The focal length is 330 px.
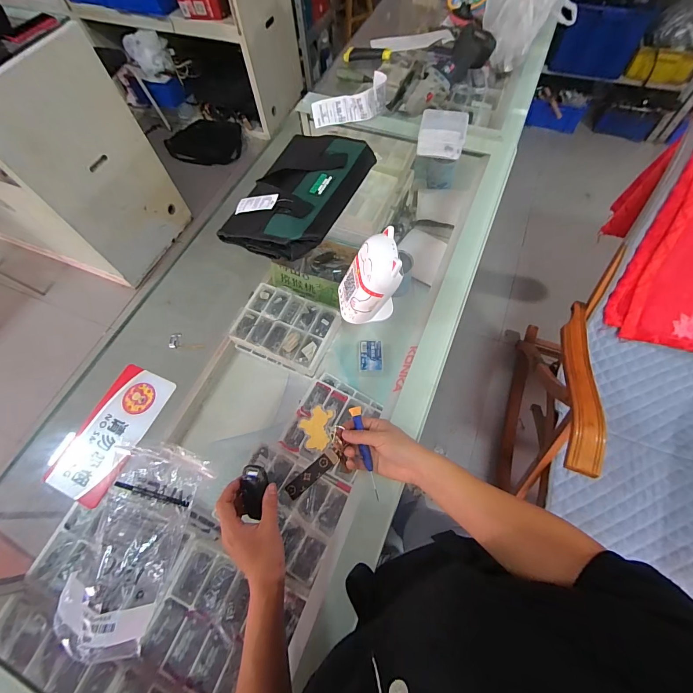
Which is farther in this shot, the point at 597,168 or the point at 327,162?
the point at 597,168

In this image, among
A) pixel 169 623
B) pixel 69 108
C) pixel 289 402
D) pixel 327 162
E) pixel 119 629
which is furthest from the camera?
pixel 69 108

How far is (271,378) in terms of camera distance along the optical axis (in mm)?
918

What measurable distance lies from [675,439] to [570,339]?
0.46 m

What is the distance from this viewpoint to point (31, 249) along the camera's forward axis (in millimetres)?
1708

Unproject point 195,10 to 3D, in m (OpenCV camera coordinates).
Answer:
(-0.770, -1.707, 1.692)

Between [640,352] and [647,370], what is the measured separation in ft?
0.19

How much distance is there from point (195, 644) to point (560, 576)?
1.789ft

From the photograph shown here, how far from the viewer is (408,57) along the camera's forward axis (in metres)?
1.11

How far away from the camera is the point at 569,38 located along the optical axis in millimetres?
1736

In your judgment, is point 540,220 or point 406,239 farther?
point 540,220

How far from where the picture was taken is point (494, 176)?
711mm

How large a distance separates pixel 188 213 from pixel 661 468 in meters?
2.25

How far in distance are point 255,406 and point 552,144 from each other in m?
2.37

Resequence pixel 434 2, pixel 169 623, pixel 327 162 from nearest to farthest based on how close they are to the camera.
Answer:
pixel 169 623 → pixel 327 162 → pixel 434 2

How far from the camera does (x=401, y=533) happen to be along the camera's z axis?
29.69 inches

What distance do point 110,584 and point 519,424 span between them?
134.9 cm

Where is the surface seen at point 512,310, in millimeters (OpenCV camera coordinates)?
(787, -170, 1574)

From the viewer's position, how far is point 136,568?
403 mm

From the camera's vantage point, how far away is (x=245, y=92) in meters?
2.10

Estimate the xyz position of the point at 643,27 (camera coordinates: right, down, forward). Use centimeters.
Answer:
(144.9, -155.8, 162.3)

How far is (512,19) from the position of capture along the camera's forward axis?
0.84 metres

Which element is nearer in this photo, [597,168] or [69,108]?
[69,108]
